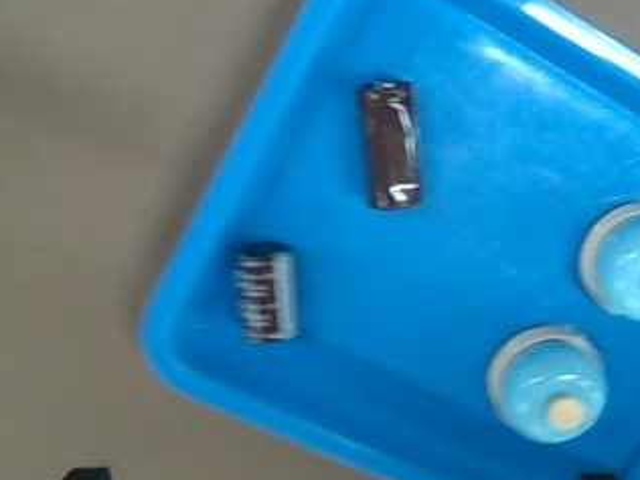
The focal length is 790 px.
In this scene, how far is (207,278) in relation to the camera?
416 mm

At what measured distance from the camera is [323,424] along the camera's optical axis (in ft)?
1.426

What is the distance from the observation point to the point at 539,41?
37.8 cm

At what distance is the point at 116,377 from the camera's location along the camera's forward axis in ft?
1.471

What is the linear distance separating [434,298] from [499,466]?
119mm

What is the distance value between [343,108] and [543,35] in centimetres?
10.6

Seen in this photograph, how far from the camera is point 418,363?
451 mm

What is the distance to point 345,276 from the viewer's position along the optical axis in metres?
0.432

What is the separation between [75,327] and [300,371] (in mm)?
124

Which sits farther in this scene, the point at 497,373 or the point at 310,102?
the point at 497,373

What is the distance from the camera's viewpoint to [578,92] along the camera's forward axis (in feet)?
1.317

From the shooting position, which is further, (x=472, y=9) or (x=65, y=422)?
(x=65, y=422)

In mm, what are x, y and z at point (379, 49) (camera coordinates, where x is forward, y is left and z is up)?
(393, -31, 96)

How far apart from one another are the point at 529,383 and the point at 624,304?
67 millimetres

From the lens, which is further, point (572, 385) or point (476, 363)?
point (476, 363)

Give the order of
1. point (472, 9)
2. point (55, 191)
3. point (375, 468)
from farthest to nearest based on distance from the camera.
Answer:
1. point (375, 468)
2. point (55, 191)
3. point (472, 9)

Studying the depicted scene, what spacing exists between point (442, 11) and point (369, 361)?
197 millimetres

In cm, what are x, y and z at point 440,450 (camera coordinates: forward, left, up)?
(46.3, -7.2, -12.4)

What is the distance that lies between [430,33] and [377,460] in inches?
9.22

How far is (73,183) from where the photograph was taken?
0.413 meters

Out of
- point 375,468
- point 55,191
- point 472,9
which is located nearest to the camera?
point 472,9

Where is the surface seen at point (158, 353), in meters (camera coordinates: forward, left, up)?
(0.409, 0.081, -0.057)

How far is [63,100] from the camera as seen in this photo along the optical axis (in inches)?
15.73
